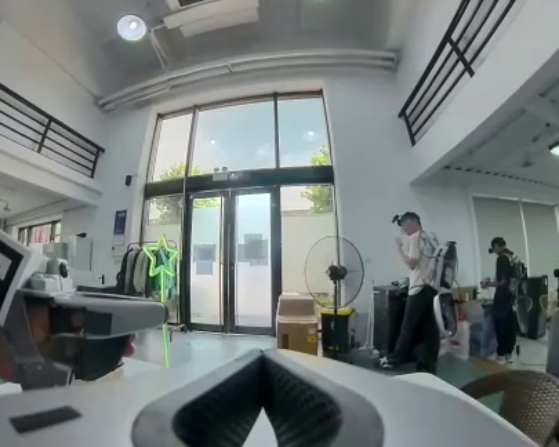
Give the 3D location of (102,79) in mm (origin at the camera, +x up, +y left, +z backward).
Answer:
(3398, 3862, -3301)

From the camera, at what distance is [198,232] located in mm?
3488

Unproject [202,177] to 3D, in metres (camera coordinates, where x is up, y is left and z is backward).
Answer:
(0.870, 1.405, -3.649)

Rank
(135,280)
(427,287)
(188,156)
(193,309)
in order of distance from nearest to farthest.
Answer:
(427,287)
(135,280)
(193,309)
(188,156)

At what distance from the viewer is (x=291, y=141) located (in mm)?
3752

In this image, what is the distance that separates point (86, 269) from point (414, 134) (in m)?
6.46

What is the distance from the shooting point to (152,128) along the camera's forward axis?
3.91m

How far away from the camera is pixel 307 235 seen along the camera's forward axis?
3351 millimetres

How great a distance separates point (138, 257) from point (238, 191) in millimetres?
1999

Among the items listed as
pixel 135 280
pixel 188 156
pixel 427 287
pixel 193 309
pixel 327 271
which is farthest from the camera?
pixel 188 156

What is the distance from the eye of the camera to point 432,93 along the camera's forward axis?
247.6 centimetres

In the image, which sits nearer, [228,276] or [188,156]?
[228,276]

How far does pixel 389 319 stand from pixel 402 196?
1.96 m

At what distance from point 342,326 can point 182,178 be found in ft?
11.94

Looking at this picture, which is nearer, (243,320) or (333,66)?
(243,320)

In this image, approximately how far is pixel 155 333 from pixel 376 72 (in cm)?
637.2

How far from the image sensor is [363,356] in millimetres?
2084

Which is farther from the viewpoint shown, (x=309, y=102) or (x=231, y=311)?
(x=309, y=102)

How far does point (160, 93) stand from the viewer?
11.972 ft

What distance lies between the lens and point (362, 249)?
295.8 cm

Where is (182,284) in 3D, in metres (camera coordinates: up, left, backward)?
(-1.052, 1.674, -3.270)

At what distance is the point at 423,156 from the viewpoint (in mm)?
2717

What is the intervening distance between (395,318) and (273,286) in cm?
181.6
